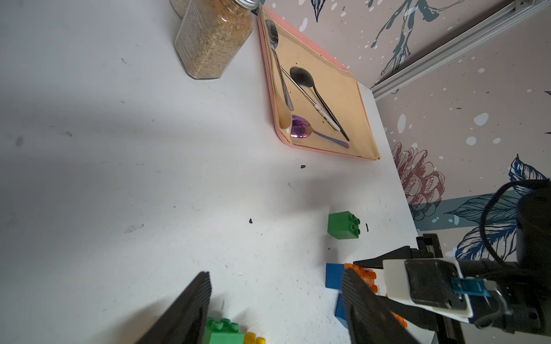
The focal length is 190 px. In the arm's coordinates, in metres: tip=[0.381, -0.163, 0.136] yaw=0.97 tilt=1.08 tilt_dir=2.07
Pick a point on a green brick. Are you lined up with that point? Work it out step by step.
Green brick: pixel (343, 225)
Going straight down, the gripper lands at: (189, 271)
Offset right in the image: about 0.220 m
Offset up in the image: about 0.059 m
Image right, in the arm's axes = (cos(yaw), sin(yaw)) = (cos(0.97), sin(0.97)) = (0.565, 0.825)
Image up, in the arm's axes = (-sin(yaw), cos(yaw)) = (-0.825, 0.565)
Move = offset right * image right + offset up * image up = 0.220 * (0.565, 0.825) + 0.059 * (-0.825, 0.565) = (0.076, 0.215) m
Target = tip + move = (0.381, -0.163) + (0.076, 0.215) = (0.457, 0.052) m
Length of the move = sqrt(0.076^2 + 0.215^2) = 0.228 m
Lined up (within 0.02 m)? 0.228 >= 0.02, so no
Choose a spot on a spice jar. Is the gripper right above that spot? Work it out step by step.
Spice jar: pixel (217, 22)
Going straight down, the gripper lands at: (189, 271)
Offset right in the image: about -0.039 m (measured parallel to the ground, though from here the point appears right of the landing spot)
Offset up in the image: about 0.199 m
Image right, in the arm's axes = (cos(yaw), sin(yaw)) = (cos(0.97), sin(0.97)) = (0.565, 0.825)
Image up, in the arm's axes = (-sin(yaw), cos(yaw)) = (-0.825, 0.565)
Move = offset right * image right + offset up * image up = -0.039 * (0.565, 0.825) + 0.199 * (-0.825, 0.565) = (-0.186, 0.080) m
Target = tip + move = (0.381, -0.163) + (-0.186, 0.080) = (0.195, -0.083) m
Length of the move = sqrt((-0.186)^2 + 0.080^2) = 0.202 m
Lined up (within 0.02 m)? 0.202 >= 0.02, so no
